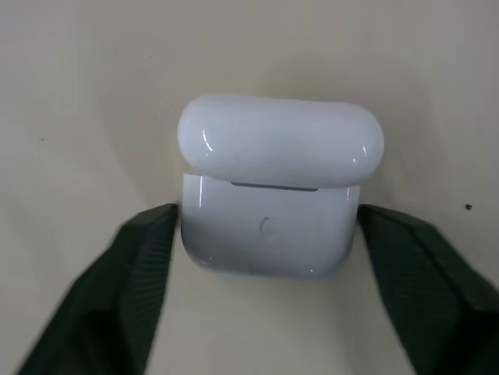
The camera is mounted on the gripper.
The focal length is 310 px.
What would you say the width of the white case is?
~50 millimeters

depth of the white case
~73 millimeters

